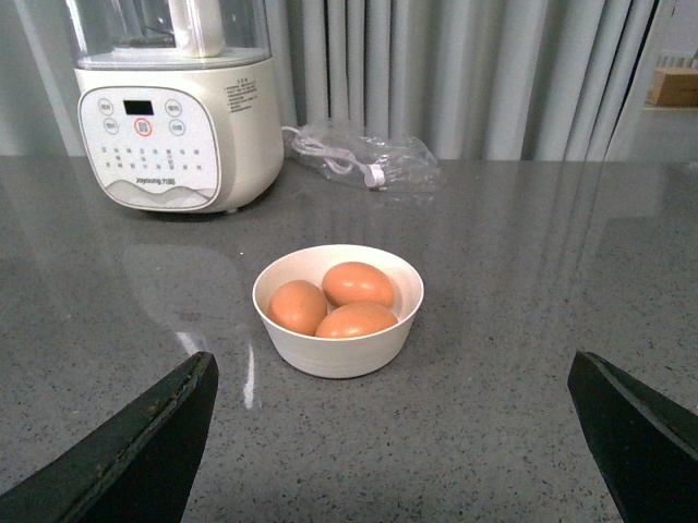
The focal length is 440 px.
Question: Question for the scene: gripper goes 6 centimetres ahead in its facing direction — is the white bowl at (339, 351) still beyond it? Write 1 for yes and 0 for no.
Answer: 1

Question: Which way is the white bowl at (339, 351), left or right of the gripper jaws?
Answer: left

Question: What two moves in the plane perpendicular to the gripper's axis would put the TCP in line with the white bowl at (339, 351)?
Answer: left: 1.5 centimetres, down: 10.8 centimetres

